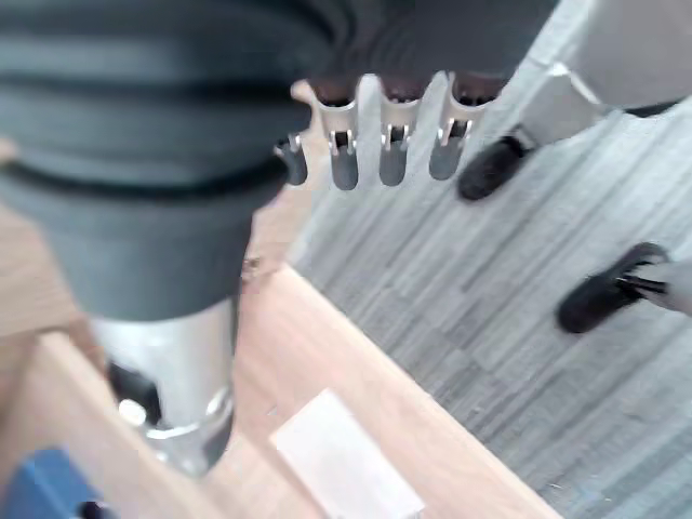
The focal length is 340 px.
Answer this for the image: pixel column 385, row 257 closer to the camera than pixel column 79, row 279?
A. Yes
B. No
B.
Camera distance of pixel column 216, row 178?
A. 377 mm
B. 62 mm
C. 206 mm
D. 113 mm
B.
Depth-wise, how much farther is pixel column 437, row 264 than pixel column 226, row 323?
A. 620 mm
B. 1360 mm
A.
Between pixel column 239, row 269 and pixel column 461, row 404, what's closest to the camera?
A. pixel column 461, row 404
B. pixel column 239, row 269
B.
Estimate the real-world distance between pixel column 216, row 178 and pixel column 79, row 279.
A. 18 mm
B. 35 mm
B.
